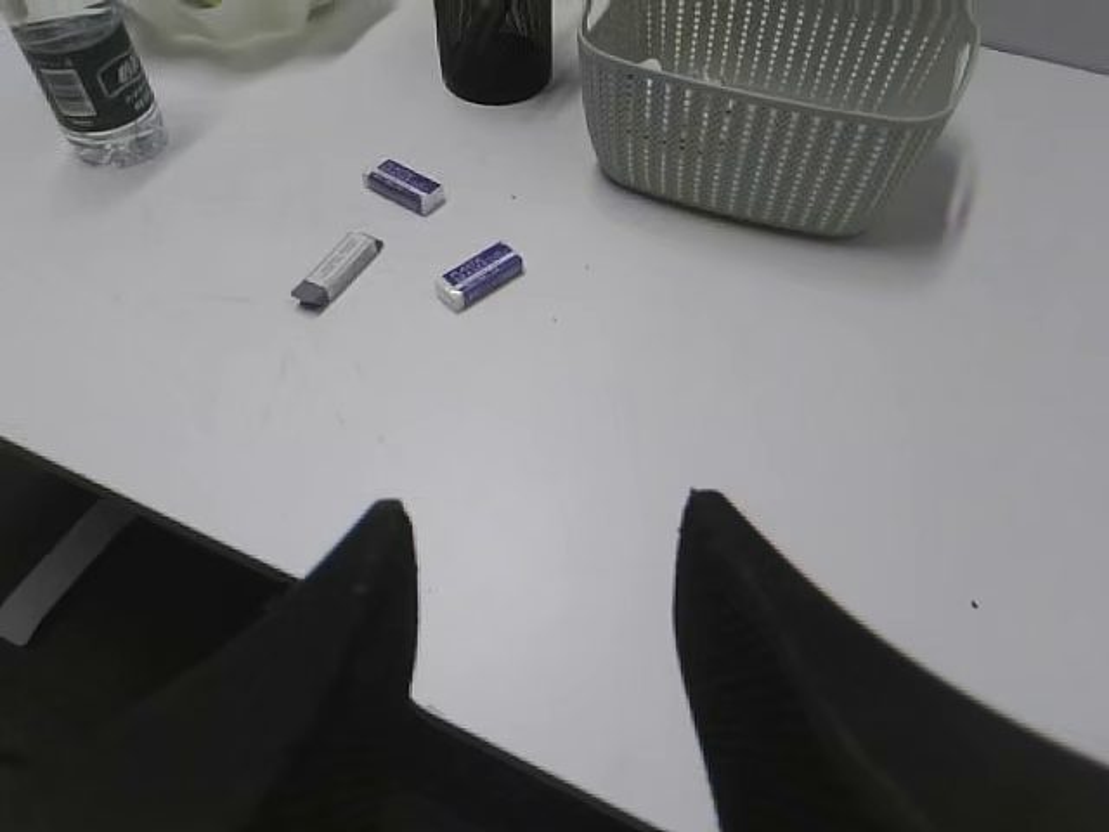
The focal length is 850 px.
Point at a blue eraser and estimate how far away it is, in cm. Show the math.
Location: (399, 182)
Endpoints: (373, 170), (441, 205)
Apparent size = sqrt((441 - 373)^2 + (205 - 170)^2) = 76 px
True size: about 4.7 cm
Depth = focal length * true size / apparent size = 850 * 4.7 / 76 = 52.6 cm
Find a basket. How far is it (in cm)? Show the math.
Location: (784, 113)
Endpoints: (588, 117), (948, 117)
Apparent size = 948 - 588 = 360 px
True size: about 18.8 cm
Depth = focal length * true size / apparent size = 850 * 18.8 / 360 = 44.4 cm
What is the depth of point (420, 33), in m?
0.626
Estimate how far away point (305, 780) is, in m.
0.070
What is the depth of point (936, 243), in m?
0.489
